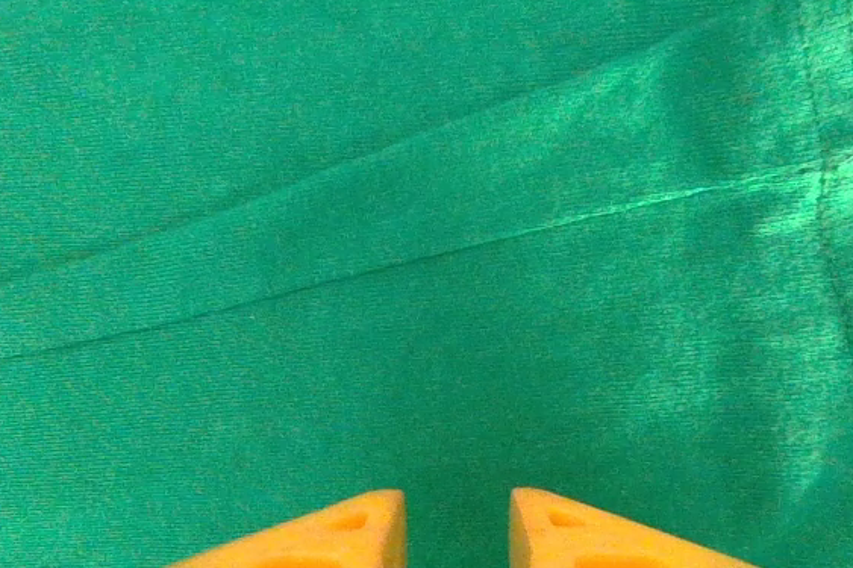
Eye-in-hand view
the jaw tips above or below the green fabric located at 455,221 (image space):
Below.
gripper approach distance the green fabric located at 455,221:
1 inch.
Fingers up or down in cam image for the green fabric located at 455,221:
Up.
